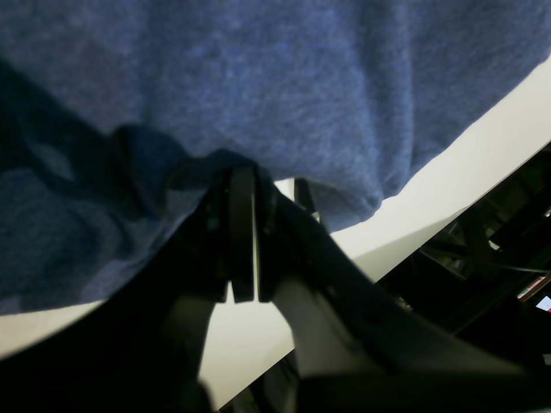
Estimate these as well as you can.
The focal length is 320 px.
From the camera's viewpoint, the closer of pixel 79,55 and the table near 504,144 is pixel 79,55.
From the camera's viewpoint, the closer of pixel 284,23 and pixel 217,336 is pixel 284,23.
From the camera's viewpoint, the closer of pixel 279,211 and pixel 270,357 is pixel 279,211.
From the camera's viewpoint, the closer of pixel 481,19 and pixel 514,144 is pixel 481,19.
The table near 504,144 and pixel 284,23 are 312mm apart.
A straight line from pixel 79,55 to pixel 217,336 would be 216mm long.
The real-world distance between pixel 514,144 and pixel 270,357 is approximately 351mm.
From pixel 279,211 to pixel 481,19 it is 103mm.
